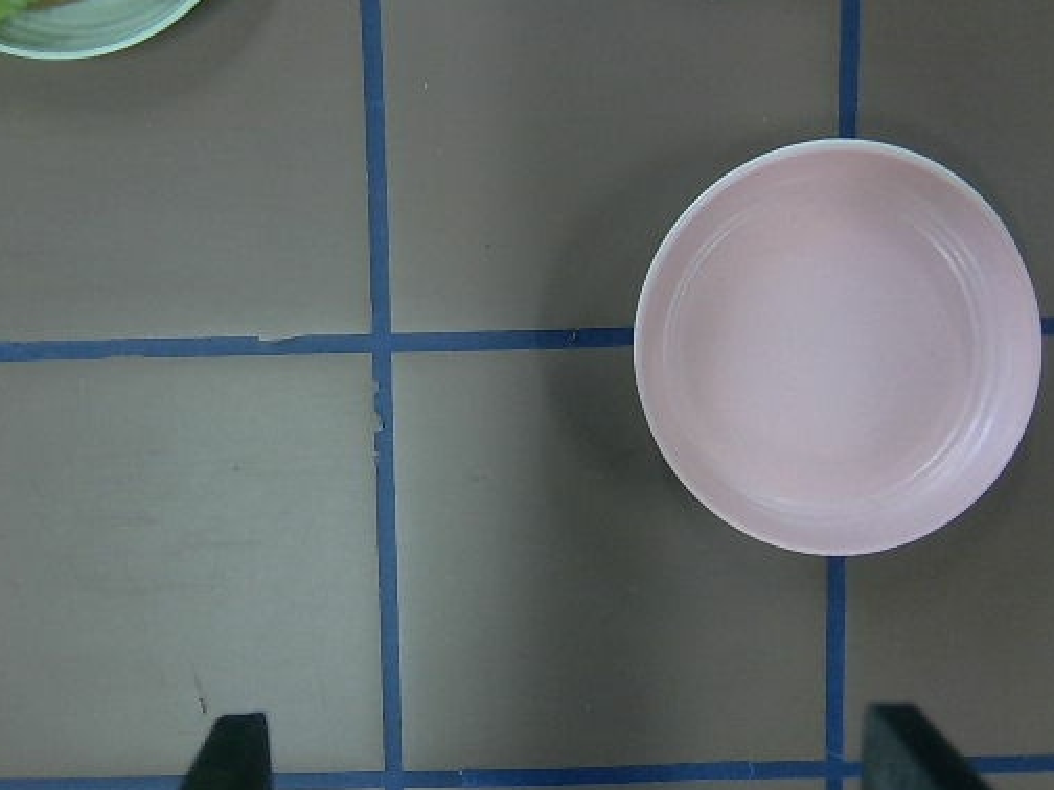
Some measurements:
> I'm curious how wide the pink plate at column 839, row 341 is. Reply in plain English.
That'd be about 19.9 centimeters.
> Kindly provide the distance between the pink plate at column 839, row 341 and the cream plate at column 118, row 17. Reply in plain English.
Around 40.5 centimeters.
